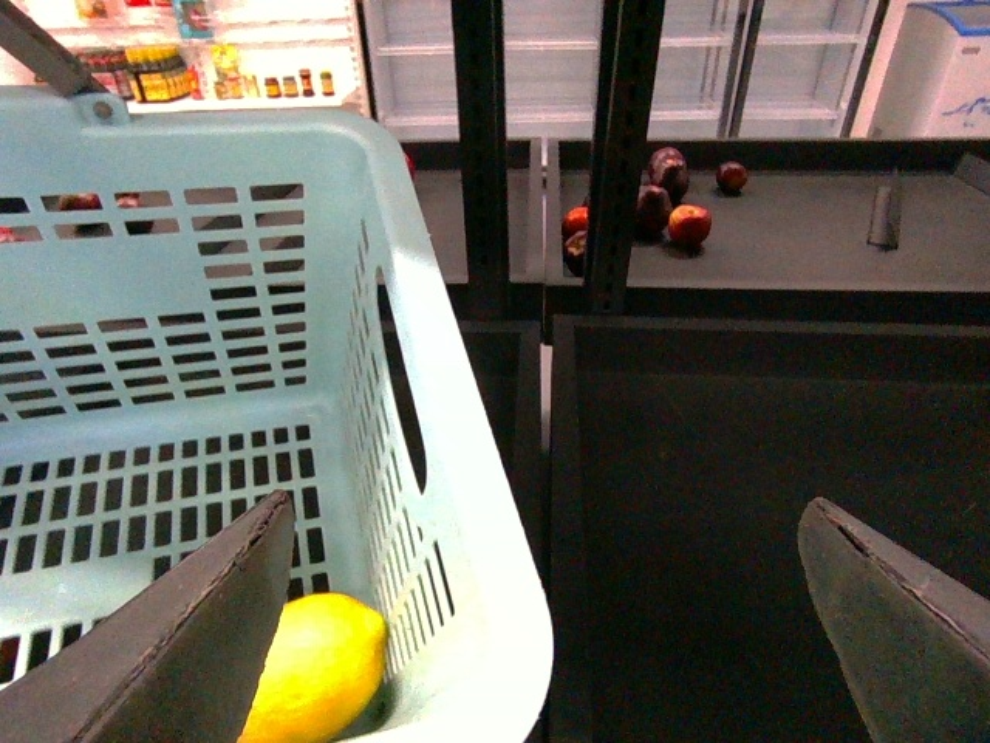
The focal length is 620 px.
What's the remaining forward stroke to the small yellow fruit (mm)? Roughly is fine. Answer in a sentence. Only counting the approach direction, the small yellow fruit is forward of the fingertip plane by 84 millimetres.
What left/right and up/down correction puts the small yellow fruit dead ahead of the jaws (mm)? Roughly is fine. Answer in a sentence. To center the small yellow fruit on the tool axis, the gripper moves 79 millimetres to the left and 160 millimetres down.
